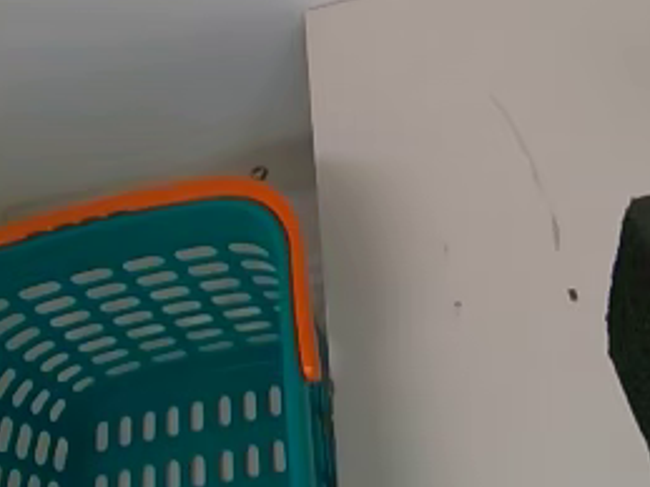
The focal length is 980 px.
the surface at <292, 192> range from camera - 74.9 cm.
the surface at <254, 146> range from camera - 77.6 cm.
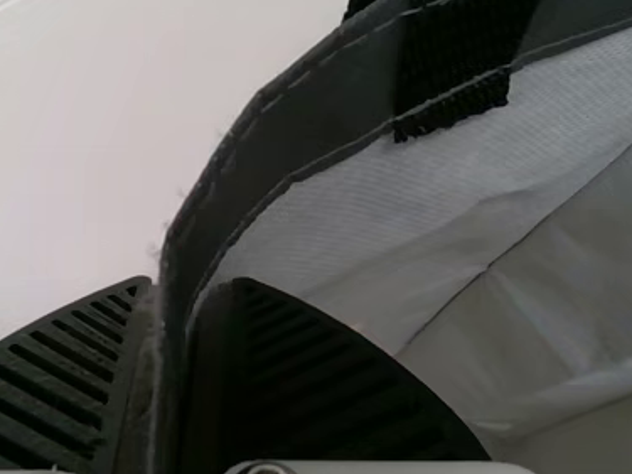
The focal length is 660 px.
the surface at <46, 26> range from camera - 35.7 cm.
the surface at <19, 167> range from camera - 41.3 cm.
